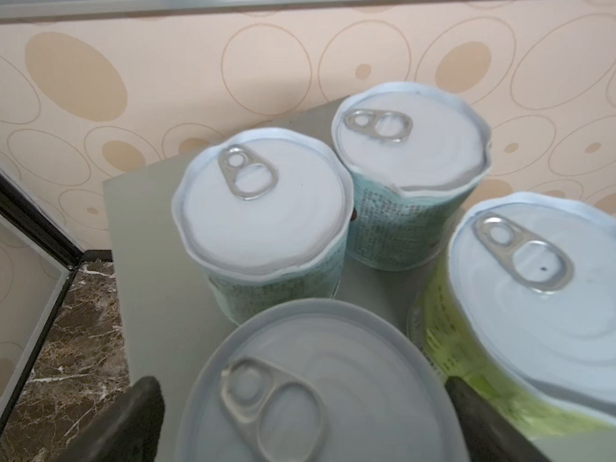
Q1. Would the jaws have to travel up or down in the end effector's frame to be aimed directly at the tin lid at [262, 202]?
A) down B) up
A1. B

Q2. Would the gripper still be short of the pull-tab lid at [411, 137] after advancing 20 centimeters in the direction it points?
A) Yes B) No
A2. B

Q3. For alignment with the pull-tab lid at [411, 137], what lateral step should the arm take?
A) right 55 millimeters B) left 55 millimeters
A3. A

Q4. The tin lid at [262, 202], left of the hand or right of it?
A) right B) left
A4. B

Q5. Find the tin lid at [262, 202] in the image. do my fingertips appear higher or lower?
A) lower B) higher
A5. A

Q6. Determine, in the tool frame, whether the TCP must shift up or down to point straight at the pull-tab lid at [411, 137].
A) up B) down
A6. A

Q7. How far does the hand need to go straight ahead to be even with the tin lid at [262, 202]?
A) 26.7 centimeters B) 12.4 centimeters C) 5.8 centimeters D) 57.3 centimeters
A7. C

